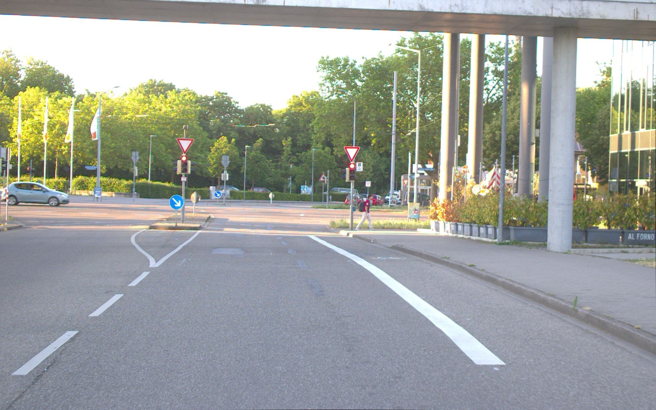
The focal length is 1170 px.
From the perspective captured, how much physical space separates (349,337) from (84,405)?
4.10 meters

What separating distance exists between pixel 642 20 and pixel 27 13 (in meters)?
15.3

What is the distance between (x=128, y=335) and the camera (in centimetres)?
1174

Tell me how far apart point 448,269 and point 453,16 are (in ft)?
27.7

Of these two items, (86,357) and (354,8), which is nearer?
(86,357)

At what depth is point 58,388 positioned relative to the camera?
867cm

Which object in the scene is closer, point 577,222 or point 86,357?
point 86,357

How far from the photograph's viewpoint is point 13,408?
797cm

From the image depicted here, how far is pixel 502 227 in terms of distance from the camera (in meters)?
36.3

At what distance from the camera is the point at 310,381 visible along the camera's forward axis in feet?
30.1

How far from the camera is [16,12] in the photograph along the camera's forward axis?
2997cm

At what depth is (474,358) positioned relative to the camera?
34.0 feet

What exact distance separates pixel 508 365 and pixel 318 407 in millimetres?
2536

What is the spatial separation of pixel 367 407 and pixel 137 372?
2.29 metres

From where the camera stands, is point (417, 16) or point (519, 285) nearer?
point (519, 285)

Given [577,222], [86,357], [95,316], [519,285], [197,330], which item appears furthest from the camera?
[577,222]

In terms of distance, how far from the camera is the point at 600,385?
29.4 ft

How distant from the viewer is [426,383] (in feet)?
29.5

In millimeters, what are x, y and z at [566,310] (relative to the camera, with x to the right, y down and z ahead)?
(2973, 1337, 14431)

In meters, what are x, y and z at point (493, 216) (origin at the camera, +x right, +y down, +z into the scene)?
(5.42, 0.49, 37.82)

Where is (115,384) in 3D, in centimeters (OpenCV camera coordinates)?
(-160, 139, 889)

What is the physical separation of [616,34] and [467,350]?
69.6 feet

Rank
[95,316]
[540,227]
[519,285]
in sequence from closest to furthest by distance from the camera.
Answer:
[95,316]
[519,285]
[540,227]
